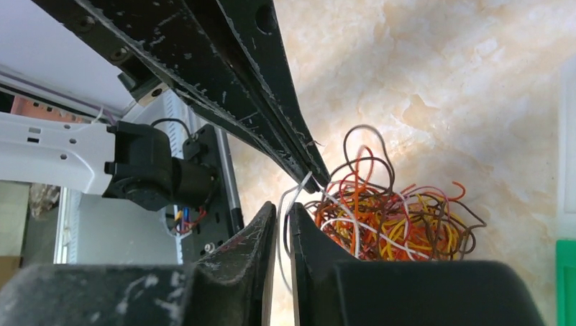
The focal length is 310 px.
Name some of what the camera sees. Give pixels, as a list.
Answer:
- white strand (304,180)

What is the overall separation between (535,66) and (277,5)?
0.349 metres

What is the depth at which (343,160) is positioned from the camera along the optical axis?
0.334m

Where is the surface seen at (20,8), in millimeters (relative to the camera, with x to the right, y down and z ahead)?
(-410, -236, 480)

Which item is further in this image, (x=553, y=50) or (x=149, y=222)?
(x=149, y=222)

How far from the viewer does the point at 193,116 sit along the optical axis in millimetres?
533

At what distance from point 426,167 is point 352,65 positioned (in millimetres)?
149

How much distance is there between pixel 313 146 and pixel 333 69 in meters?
0.264

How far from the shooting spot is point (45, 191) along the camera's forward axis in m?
1.352

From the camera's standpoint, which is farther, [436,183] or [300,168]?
[436,183]

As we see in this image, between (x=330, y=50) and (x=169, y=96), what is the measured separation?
347 mm

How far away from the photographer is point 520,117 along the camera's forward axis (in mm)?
244

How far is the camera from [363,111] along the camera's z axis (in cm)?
33.4

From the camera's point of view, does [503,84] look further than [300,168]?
Yes

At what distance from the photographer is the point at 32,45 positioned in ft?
1.743

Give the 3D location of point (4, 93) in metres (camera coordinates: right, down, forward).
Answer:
(-0.560, -0.136, 0.616)

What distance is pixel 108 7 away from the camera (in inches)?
3.09

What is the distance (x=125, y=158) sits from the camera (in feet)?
1.108
